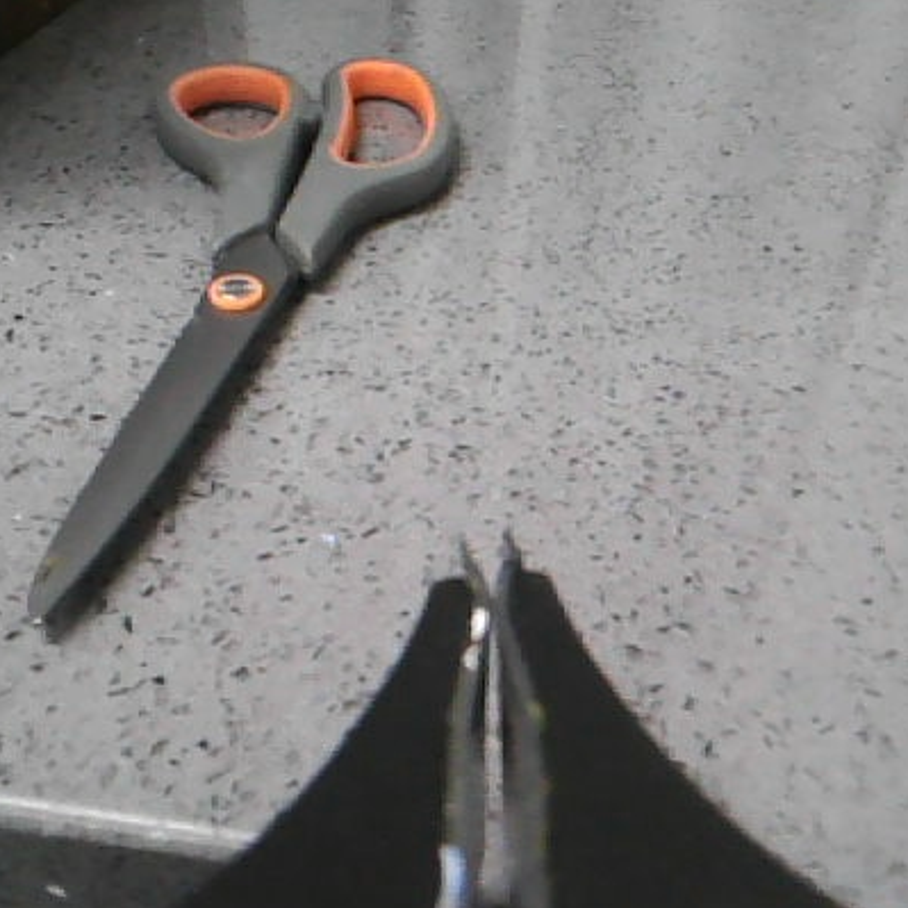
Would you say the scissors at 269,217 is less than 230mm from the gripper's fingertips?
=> yes
